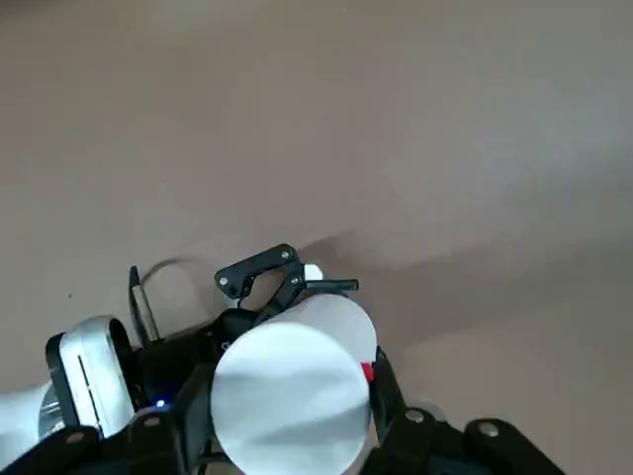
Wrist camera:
point column 597, row 143 → point column 295, row 432 length (cm): 31.4
point column 16, row 247 → point column 378, row 412 length (cm): 39.2
point column 172, row 107 → point column 309, row 407 length (cm): 30.7
measured depth of point column 494, row 90 (cm): 30.7
depth at point column 16, row 247 (cm): 36.2
point column 172, row 107 or point column 309, row 407 farther away: point column 172, row 107
camera-to-point column 597, row 143 distance (cm): 29.6
